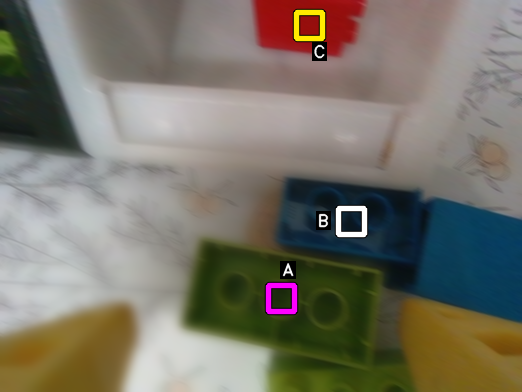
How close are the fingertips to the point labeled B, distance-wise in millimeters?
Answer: approx. 43mm
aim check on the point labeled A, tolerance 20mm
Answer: yes
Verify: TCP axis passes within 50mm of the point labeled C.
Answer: no
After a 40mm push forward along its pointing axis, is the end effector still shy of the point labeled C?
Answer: yes
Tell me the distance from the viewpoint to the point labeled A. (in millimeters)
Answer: approx. 111mm
